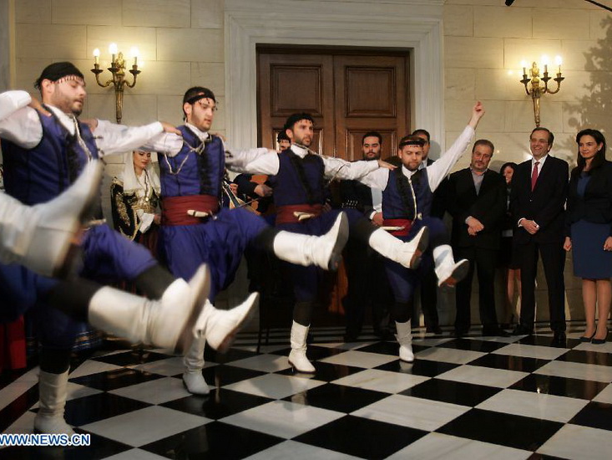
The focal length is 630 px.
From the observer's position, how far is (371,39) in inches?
223

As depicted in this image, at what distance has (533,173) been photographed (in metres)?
4.91

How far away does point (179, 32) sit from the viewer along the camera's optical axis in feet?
17.9

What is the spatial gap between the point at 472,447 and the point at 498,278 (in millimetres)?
3461

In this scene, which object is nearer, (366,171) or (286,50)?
(366,171)

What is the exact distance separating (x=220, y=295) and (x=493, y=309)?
7.46 ft

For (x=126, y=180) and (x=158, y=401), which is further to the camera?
(x=126, y=180)

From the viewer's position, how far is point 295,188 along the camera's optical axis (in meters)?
3.81

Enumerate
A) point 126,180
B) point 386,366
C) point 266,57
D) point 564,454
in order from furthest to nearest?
point 266,57, point 126,180, point 386,366, point 564,454

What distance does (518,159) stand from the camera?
230 inches

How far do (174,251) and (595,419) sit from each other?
84.3 inches

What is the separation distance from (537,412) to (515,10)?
14.1 feet

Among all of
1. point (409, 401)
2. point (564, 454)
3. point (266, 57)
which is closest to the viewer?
point (564, 454)

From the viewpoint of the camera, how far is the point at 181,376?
3.76 metres

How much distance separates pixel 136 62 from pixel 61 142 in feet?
9.32

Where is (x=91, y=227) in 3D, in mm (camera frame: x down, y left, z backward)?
(-8, 837, -2452)

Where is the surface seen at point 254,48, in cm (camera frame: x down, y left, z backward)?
(-158, 45, -549)

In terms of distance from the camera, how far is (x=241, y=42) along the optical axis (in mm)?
5466

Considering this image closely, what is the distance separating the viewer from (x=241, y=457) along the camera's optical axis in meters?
2.39

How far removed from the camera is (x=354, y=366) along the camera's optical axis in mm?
3937

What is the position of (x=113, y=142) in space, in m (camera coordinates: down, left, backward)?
(-0.41, 0.91, -2.97)

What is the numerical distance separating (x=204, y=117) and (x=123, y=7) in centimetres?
259
